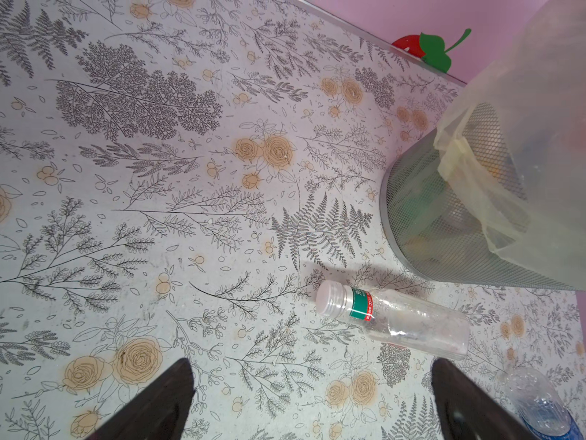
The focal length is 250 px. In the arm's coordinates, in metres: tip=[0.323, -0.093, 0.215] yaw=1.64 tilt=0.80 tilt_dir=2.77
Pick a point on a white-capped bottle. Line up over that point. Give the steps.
White-capped bottle: pixel (401, 319)
Spot straight below the gripper: (245, 318)
Gap right in the image ≈ 0.165 m
Gap up in the image ≈ -0.003 m
Image right, in the arm's axes = (cos(yaw), sin(yaw)) = (cos(1.64), sin(1.64)) = (-0.069, 0.998)
Image up, in the arm's axes = (-sin(yaw), cos(yaw)) = (-0.998, -0.069)
Move = gap right × image right + gap up × image up = 0.165 × (-0.069, 0.998) + (-0.003) × (-0.998, -0.069) = (-0.008, 0.165) m
Target = tip + move = (0.323, -0.093) + (-0.008, 0.165) = (0.315, 0.072) m
Length of the move = √((-0.008)² + 0.165²) = 0.165 m
Lined up already (within 0.02 m)? 0.165 ≥ 0.02, so no
